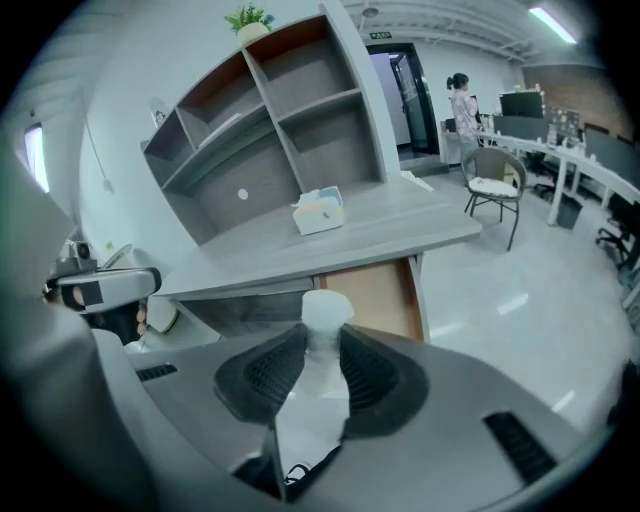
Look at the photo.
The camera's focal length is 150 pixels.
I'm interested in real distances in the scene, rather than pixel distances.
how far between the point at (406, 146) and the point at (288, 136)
approx. 382.6 centimetres
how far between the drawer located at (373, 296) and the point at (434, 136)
approx. 356.2 centimetres
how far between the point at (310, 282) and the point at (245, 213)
approx. 54.5 centimetres
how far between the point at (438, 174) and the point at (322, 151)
approx. 305.7 centimetres
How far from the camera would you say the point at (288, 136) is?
approx. 39.6 centimetres
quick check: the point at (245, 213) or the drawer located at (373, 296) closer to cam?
the drawer located at (373, 296)
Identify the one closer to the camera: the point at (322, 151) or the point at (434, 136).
the point at (322, 151)
